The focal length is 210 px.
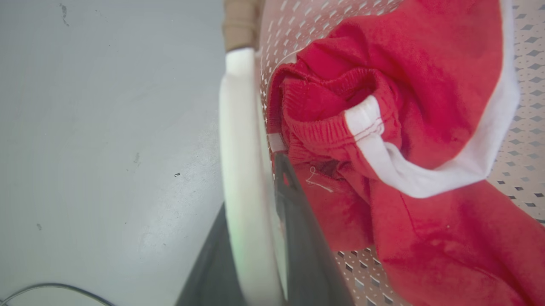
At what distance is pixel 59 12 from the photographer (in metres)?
0.330

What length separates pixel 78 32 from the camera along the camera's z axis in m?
0.331

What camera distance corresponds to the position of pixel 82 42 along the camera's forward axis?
1.081 ft
